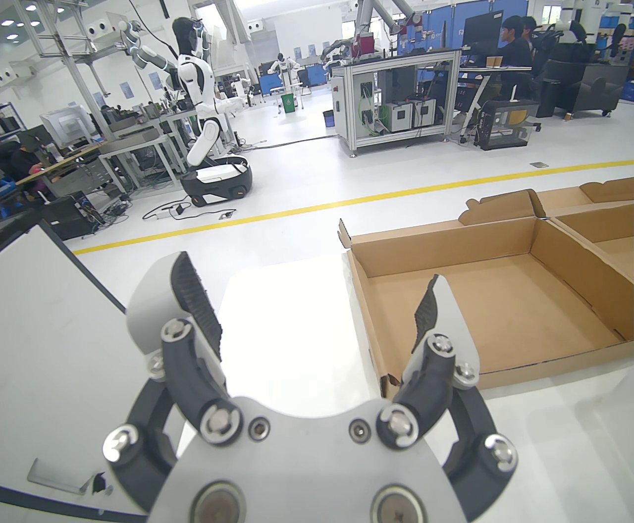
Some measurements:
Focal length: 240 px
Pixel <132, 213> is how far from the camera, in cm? About 271.8 cm.
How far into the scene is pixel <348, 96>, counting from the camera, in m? About 2.476 m.
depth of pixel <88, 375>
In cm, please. About 41.7 cm.
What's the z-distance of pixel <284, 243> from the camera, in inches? About 68.9 in.
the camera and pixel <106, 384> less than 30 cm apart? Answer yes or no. No.
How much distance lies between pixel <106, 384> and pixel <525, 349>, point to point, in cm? About 70.6 cm.
